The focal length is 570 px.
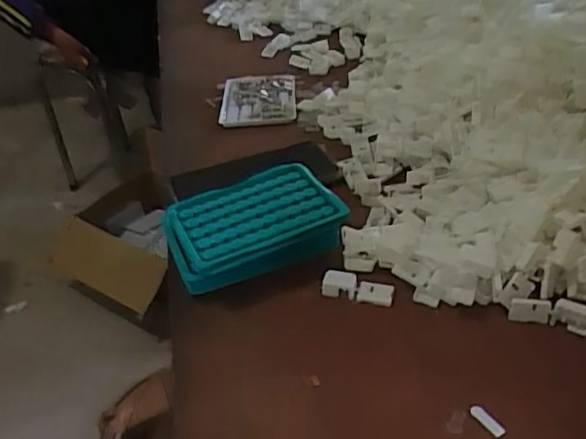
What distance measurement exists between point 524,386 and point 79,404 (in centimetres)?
130.5

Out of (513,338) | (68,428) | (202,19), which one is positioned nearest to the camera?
(513,338)

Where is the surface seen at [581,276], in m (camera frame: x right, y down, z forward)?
(0.215, 0.042, 0.425)

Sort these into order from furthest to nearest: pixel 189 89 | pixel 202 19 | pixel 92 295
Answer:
pixel 92 295
pixel 202 19
pixel 189 89

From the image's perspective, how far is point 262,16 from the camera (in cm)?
110.9

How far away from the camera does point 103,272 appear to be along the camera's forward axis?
1556 mm

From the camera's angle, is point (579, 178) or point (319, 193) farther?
point (319, 193)

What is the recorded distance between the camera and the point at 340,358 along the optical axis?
0.403 meters

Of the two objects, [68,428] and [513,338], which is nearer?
[513,338]

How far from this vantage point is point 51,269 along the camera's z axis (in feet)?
5.522

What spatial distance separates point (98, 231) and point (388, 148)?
117.9 centimetres

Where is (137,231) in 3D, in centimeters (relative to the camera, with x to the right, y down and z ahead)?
(-47.1, 3.7, 173.7)

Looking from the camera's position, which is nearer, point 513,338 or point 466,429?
point 466,429

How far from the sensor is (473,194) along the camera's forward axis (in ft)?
1.715

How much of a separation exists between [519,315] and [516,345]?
2.6 centimetres

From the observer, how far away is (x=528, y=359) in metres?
0.400

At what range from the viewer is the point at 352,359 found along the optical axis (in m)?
0.403

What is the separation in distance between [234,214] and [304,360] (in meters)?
0.150

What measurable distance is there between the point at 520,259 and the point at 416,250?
0.256 ft

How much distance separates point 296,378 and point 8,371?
1418 millimetres

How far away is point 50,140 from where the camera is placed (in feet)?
7.499

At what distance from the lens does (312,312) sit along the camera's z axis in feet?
1.471

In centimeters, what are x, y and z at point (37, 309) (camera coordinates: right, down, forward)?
(-73.1, 25.8, 163.4)
